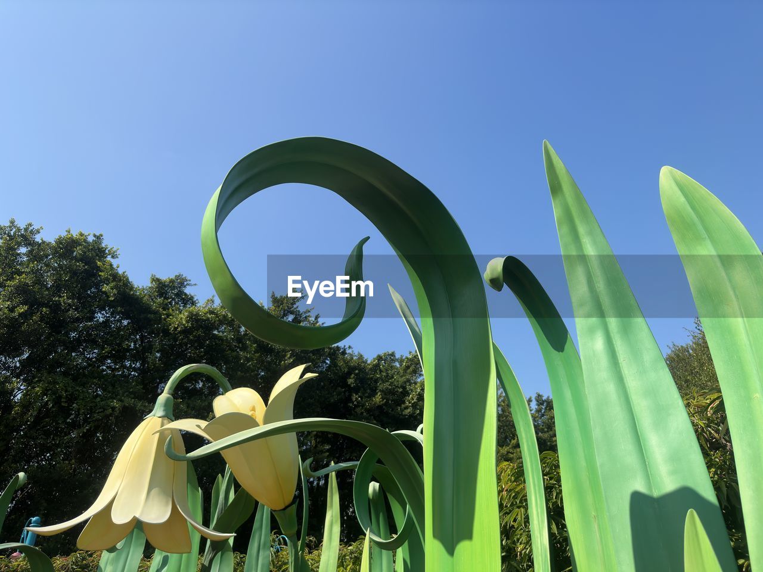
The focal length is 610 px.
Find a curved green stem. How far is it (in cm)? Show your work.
Pixel: (196, 370)
Opposite edges: (169, 378), (223, 376)
Size in pixels = sqrt((223 - 169)^2 + (378 - 376)^2) = 54 px
Physical size ≈ 18.6 cm
Distance from the camera = focal length * physical size / size in pixels = 610 * 18.6 / 54 = 210.1 cm
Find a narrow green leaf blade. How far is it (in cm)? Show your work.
Pixel: (408, 321)
Opposite edges: (390, 285), (422, 366)
Size in pixels = sqrt((422 - 390)^2 + (366 - 285)^2) = 87 px
Physical size ≈ 27.9 cm
Distance from the camera = focal length * physical size / size in pixels = 610 * 27.9 / 87 = 195.6 cm
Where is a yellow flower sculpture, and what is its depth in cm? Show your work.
Pixel: (142, 494)
Opposite edges: (105, 549), (171, 397)
Size in pixels = sqrt((171 - 105)^2 + (549 - 397)^2) = 166 px
Physical size ≈ 53.4 cm
Distance from the camera = focal length * physical size / size in pixels = 610 * 53.4 / 166 = 196.2 cm
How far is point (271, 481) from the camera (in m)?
1.95
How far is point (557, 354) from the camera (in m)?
1.50
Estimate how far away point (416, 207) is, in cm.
131.1
